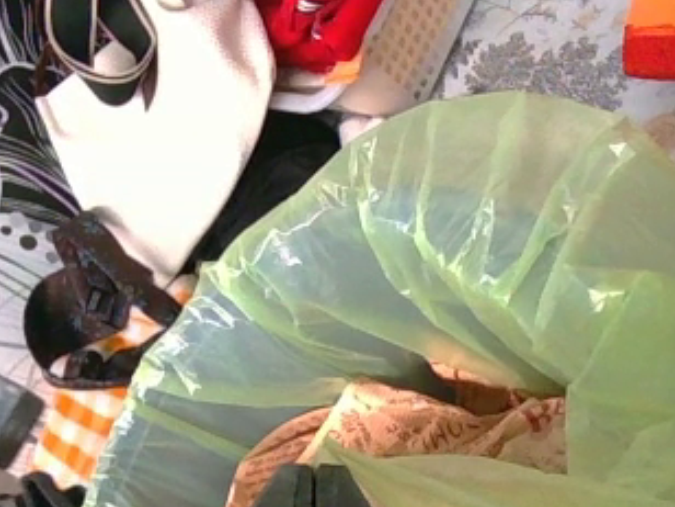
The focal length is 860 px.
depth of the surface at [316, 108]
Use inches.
about 24.4 inches

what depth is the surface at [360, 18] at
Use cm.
about 57.9 centimetres

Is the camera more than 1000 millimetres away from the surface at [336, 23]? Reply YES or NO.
NO

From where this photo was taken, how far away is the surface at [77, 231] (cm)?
about 75.5 centimetres

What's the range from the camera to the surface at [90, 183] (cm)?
about 78.1 centimetres

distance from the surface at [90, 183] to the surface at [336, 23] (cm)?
about 31.1 centimetres

